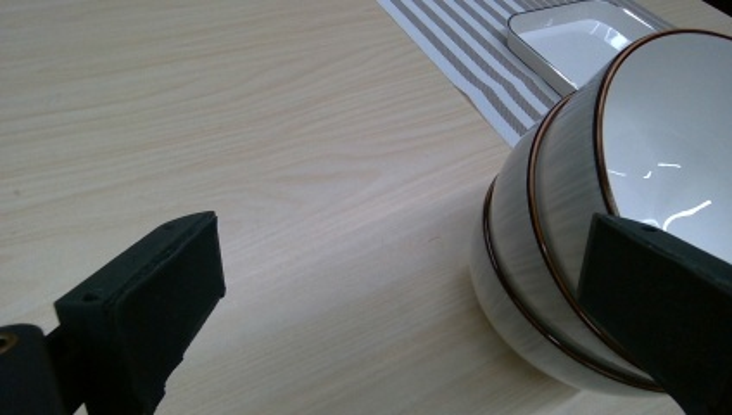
Of the point at (30, 199) and the point at (334, 343), the one nearer the lens is the point at (334, 343).
Of the point at (209, 37) and the point at (580, 158), the one nearer the lens is the point at (580, 158).
Of the point at (479, 274) and the point at (465, 246), the one nearer the lens is the point at (479, 274).
From the lens, the point at (228, 109) is about 27 cm away.
The real-world distance between the point at (30, 199) and the point at (580, 158) is approximately 28 cm.
distance from the point at (465, 246) to the point at (209, 37) is roughly 28 cm
